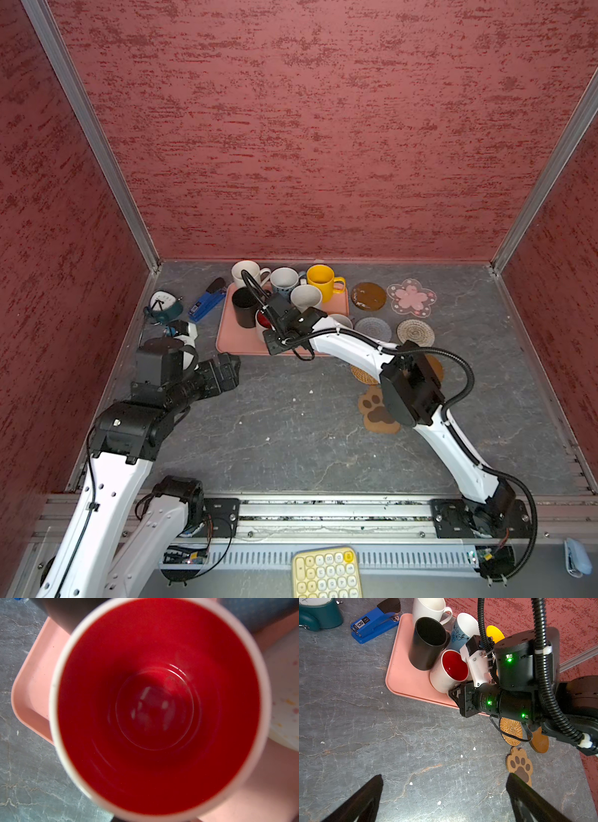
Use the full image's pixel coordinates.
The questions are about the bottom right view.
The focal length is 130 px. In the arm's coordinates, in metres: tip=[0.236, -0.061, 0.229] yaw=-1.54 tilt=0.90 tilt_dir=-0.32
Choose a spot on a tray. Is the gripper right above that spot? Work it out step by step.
Tray: at (406, 681)
Where the gripper would land: (404, 767)
Gap right in the picture: about -0.017 m
Gap up in the picture: about 0.203 m
Picture right, in the arm's axes = (cos(yaw), sin(yaw)) = (cos(-1.54), sin(-1.54)) = (0.031, -1.000)
Picture up, in the arm's axes = (-sin(yaw), cos(yaw)) = (1.000, 0.031)
Move = gap right * picture right + gap up * picture up = -0.017 * (0.031, -1.000) + 0.203 * (1.000, 0.031) = (0.202, 0.023) m
Goal = tip + move = (0.236, -0.061) + (0.202, 0.023) = (0.438, -0.038) m
Length of the move = sqrt(0.202^2 + 0.023^2) = 0.203 m
Lined up (within 0.02 m)? 0.203 >= 0.02, so no
